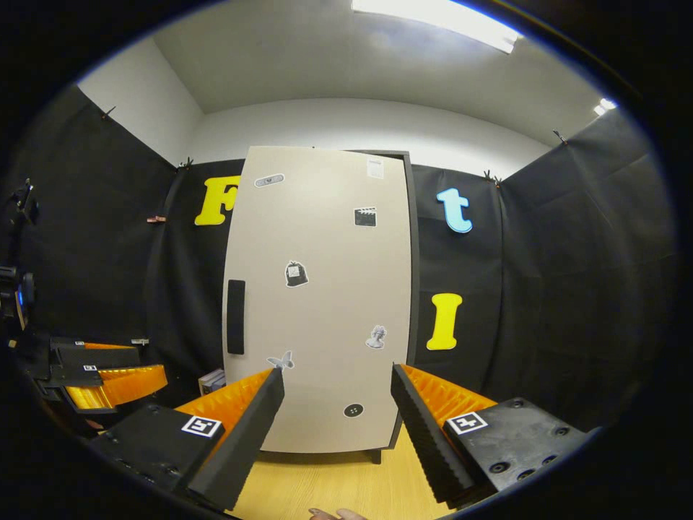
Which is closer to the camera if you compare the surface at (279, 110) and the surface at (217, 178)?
Looks like the surface at (217, 178).
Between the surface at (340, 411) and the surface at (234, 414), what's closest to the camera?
The surface at (234, 414) is the nearer one.
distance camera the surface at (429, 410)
Roughly 8.4 cm.
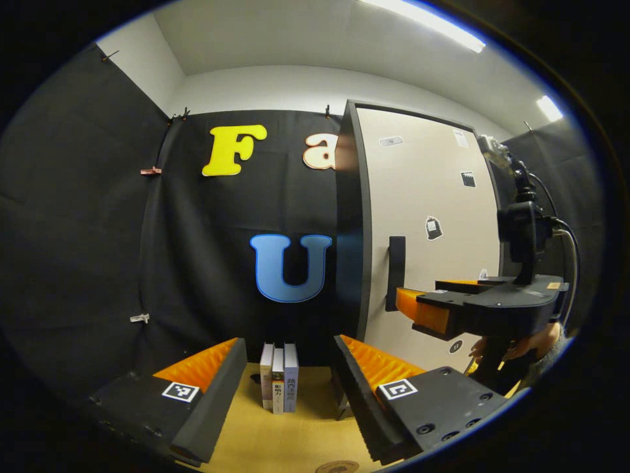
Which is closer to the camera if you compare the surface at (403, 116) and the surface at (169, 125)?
Looks like the surface at (403, 116).
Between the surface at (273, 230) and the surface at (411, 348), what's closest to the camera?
The surface at (411, 348) is the nearer one.
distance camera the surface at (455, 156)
Roughly 43.2 cm.
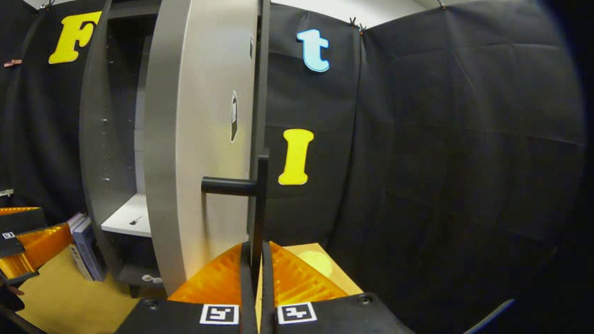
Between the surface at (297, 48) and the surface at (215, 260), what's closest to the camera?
The surface at (215, 260) is the nearer one.
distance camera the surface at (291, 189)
Roughly 107.0 cm.
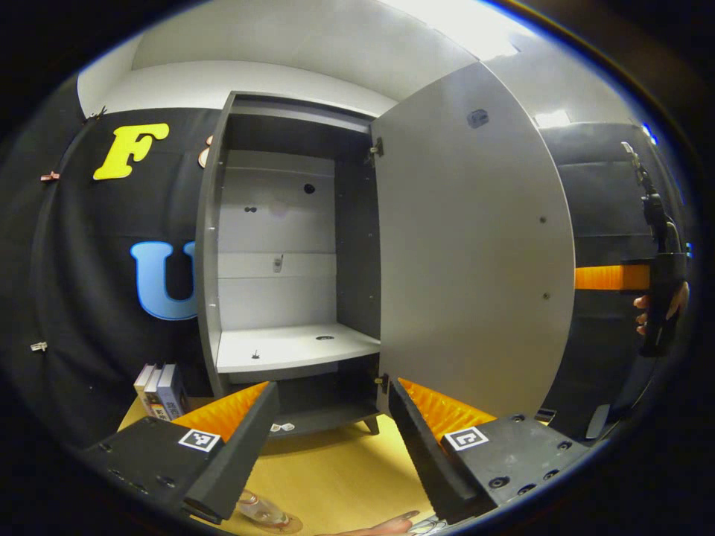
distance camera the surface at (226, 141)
Roughly 43.3 cm.
